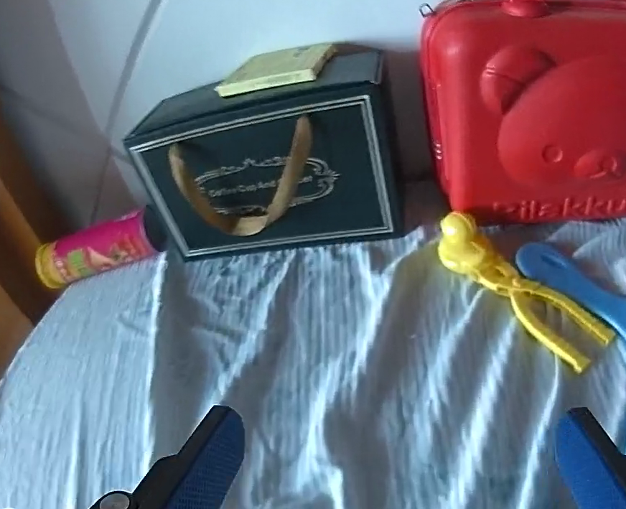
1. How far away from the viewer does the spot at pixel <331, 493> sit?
About 11.0 inches.
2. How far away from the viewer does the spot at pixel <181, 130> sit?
About 16.2 inches.
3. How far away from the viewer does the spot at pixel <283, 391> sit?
About 14.2 inches.
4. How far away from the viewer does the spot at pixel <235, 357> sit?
About 15.9 inches.
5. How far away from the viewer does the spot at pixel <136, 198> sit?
About 25.5 inches.
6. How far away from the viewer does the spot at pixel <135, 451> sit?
About 14.0 inches.
